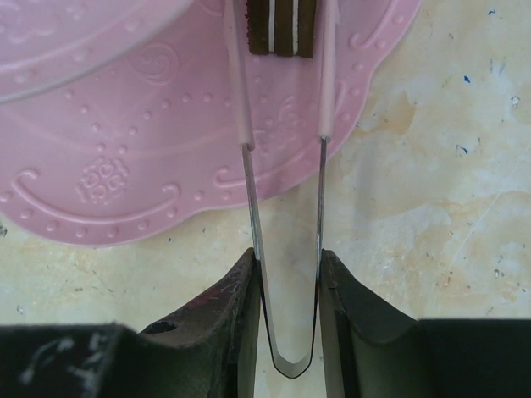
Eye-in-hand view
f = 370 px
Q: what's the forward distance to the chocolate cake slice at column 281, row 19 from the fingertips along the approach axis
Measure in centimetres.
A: 9.1
